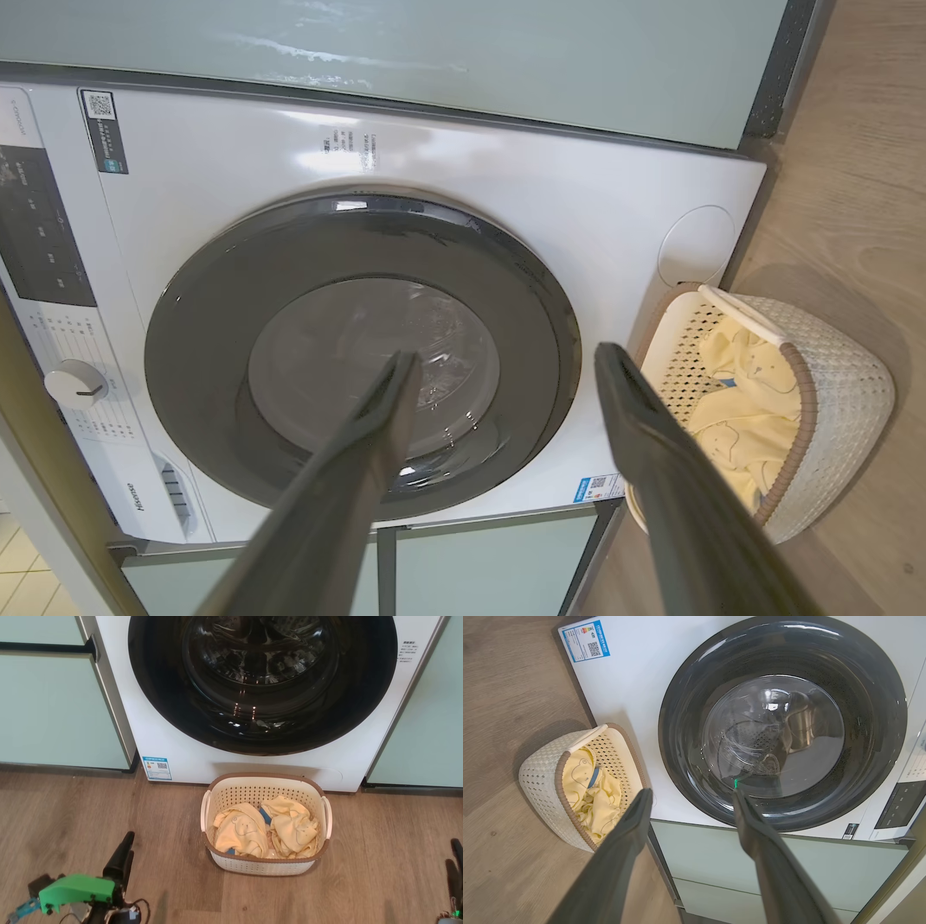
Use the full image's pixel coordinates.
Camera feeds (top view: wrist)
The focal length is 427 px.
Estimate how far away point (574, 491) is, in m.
0.726
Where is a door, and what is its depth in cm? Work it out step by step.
Position in the image: (217, 338)
Edges: (149, 326), (578, 382)
Apparent span = √((578 - 149)² + (382 - 326)²) = 433 px
Physical span ≈ 45.7 cm
Distance from the camera = focal length × physical span / apparent span = 427 × 45.7 / 433 = 45.1 cm
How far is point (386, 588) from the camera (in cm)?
72.5
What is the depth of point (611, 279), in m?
0.526
